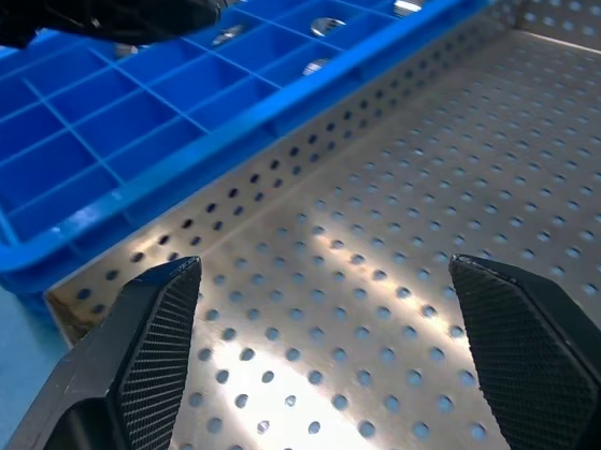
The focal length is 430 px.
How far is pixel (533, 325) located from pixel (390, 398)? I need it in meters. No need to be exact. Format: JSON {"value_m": 0.13}
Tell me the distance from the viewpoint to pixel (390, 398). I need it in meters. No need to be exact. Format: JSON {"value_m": 0.19}
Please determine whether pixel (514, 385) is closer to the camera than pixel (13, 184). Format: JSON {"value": true}
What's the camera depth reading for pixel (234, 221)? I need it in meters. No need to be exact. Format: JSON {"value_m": 0.25}
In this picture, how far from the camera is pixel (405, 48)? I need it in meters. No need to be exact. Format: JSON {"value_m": 0.30}
